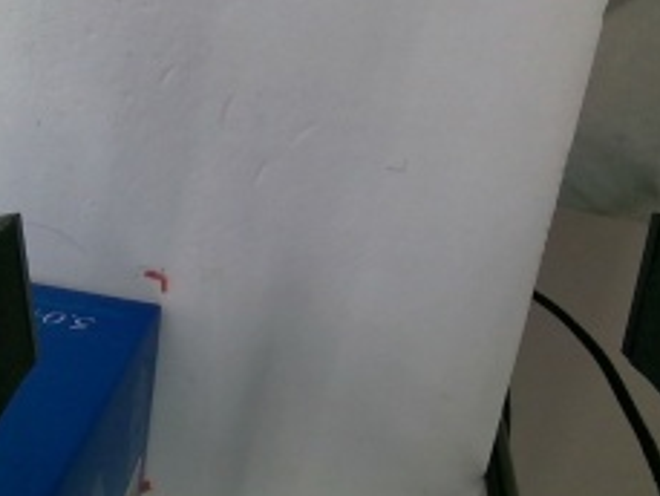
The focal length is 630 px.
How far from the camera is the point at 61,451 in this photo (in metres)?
0.156

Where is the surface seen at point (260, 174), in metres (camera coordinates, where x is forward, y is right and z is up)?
(0.234, -0.026, 0.028)

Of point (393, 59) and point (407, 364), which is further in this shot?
point (407, 364)

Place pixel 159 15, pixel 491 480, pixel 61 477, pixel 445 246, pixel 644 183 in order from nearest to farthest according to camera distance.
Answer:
pixel 61 477
pixel 159 15
pixel 445 246
pixel 491 480
pixel 644 183

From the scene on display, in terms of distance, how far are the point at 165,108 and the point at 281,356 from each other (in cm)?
10.8

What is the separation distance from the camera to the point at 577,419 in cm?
92.7

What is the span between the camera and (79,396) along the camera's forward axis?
0.587ft

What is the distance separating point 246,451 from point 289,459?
1.9 cm

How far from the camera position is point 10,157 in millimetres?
228

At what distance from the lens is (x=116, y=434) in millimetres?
194

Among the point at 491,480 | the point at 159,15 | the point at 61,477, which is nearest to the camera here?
the point at 61,477

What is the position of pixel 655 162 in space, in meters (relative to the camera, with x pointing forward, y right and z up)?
(0.361, 0.179, 0.048)

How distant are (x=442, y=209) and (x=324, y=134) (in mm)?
53

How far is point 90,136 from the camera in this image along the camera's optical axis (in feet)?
0.744

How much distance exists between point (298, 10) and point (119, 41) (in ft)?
0.215

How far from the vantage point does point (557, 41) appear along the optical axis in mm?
226

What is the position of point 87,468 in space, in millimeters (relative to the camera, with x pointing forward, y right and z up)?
(167, -66, -60)

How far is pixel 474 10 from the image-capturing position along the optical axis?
0.221 meters

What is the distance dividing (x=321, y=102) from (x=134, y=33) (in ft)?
0.237

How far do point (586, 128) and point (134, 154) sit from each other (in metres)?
0.265

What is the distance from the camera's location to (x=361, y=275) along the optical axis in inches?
9.73

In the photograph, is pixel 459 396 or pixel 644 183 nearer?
pixel 459 396

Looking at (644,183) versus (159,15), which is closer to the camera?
(159,15)
